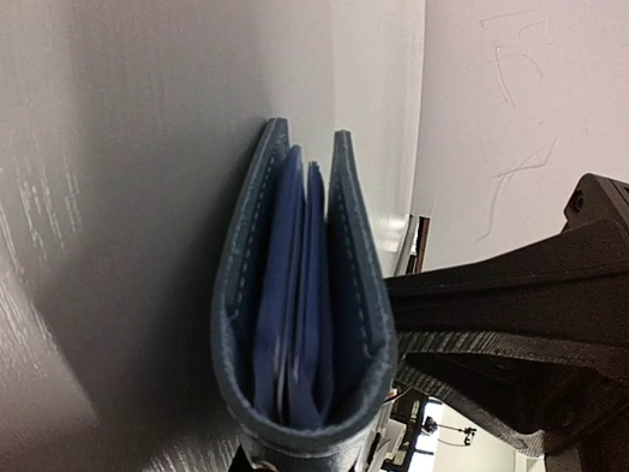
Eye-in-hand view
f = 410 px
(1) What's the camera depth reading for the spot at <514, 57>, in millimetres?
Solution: 528
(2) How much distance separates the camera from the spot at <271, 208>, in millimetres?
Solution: 78
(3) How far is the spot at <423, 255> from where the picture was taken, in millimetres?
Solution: 743
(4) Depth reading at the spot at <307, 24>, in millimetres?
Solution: 108
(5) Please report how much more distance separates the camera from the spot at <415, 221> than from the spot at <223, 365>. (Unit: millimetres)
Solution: 666
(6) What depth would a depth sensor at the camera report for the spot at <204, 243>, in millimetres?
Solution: 78
